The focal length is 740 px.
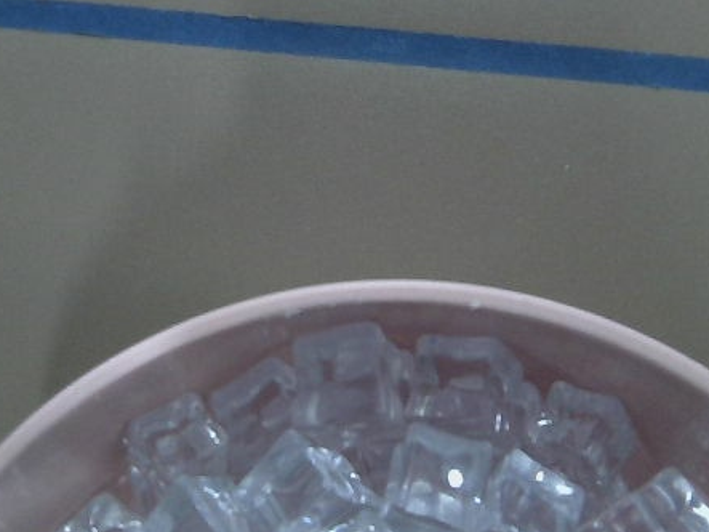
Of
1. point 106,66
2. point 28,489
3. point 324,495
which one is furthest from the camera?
point 106,66

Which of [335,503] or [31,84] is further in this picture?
[31,84]

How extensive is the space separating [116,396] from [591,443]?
0.363 ft

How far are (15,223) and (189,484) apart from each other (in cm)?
11.0

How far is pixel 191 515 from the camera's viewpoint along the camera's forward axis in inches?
6.60

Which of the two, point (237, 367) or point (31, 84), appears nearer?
point (237, 367)

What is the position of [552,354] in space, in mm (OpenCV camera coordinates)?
(45, 20, 169)

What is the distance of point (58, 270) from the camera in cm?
22.8

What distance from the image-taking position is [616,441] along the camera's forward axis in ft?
0.589

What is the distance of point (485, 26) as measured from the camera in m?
0.224

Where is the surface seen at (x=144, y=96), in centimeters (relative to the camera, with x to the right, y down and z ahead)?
(-6.4, -5.2, 22.5)

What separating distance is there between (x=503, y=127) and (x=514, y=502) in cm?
11.0

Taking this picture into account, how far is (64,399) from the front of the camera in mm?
130

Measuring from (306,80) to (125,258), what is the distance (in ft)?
0.256

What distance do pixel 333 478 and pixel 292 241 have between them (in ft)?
0.264

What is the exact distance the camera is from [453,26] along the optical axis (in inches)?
8.81

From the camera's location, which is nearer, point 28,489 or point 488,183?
point 28,489

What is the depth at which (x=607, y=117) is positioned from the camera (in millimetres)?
225

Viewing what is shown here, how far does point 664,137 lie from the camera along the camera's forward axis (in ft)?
0.739

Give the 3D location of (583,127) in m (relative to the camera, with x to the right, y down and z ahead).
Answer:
(0.069, -0.042, 0.225)

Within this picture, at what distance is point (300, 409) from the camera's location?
179mm

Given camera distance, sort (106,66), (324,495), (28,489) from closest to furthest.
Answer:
(28,489) → (324,495) → (106,66)

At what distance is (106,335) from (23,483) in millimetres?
90
